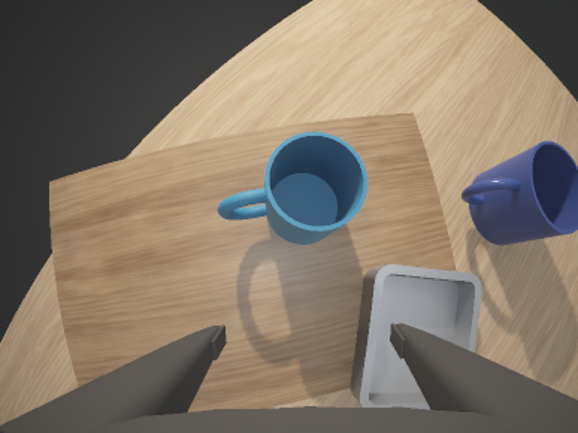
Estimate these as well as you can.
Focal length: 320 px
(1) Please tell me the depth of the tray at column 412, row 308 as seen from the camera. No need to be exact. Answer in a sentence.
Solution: The camera is 278 millimetres from the tray at column 412, row 308.
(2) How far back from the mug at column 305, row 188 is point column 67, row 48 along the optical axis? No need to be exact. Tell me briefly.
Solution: 1004 millimetres, approximately.
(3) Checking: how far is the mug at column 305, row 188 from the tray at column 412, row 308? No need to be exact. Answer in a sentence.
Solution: It's about 151 millimetres.
